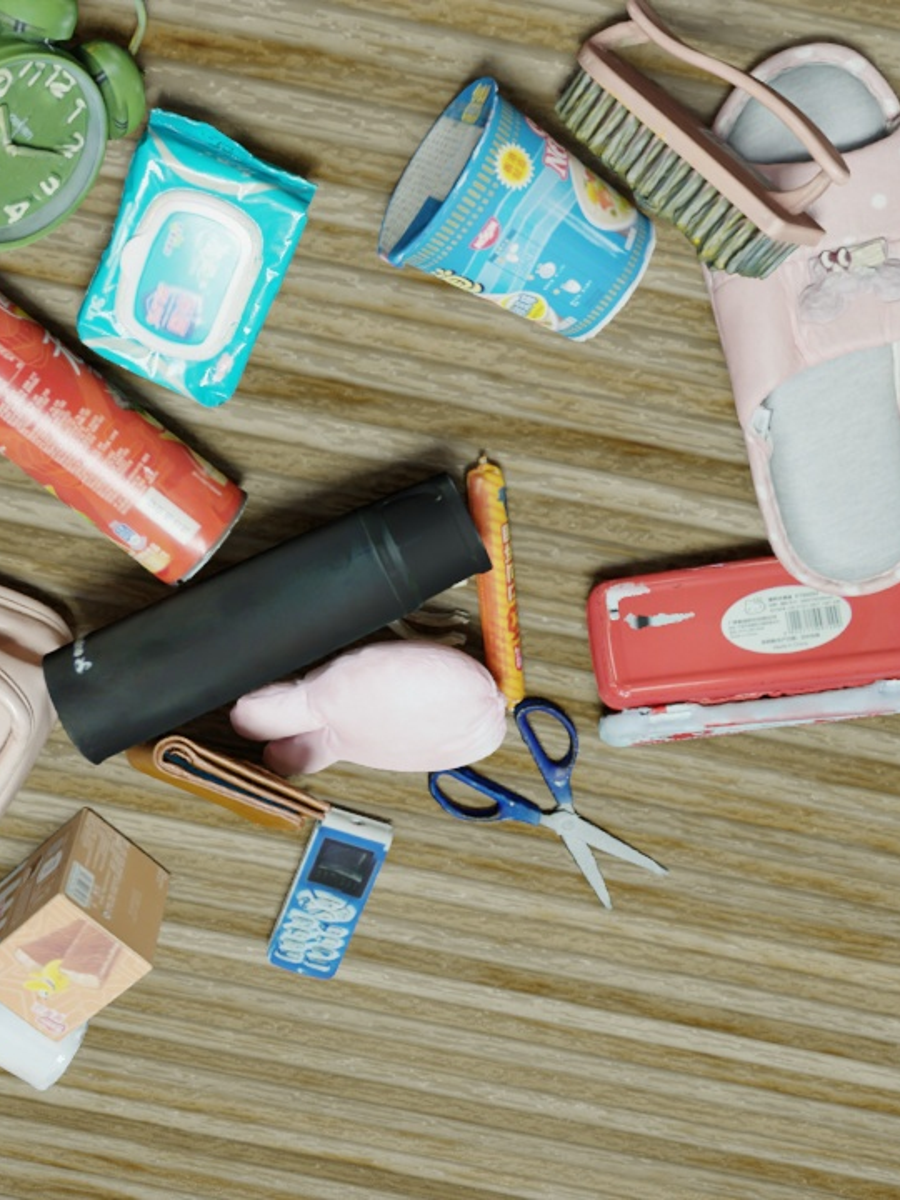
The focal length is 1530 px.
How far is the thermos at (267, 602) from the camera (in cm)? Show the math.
Edges: (58, 716), (474, 523)
Physical span across the view: about 25.2 cm
Apparent span = sqrt((474 - 58)^2 + (716 - 523)^2) = 459 px
Depth = focal length * physical span / apparent span = 1530 * 25.2 / 459 = 84.0 cm
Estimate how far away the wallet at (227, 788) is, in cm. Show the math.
Edges: (145, 743), (318, 821)
Physical span across the view: about 11.1 cm
Apparent span = sqrt((318 - 145)^2 + (821 - 743)^2) = 190 px
Depth = focal length * physical span / apparent span = 1530 * 11.1 / 190 = 89.4 cm
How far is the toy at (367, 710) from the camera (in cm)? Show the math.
Edges: (229, 711), (507, 704)
Physical span across the view: about 16.3 cm
Apparent span = sqrt((507 - 229)^2 + (711 - 704)^2) = 278 px
Depth = focal length * physical span / apparent span = 1530 * 16.3 / 278 = 89.7 cm
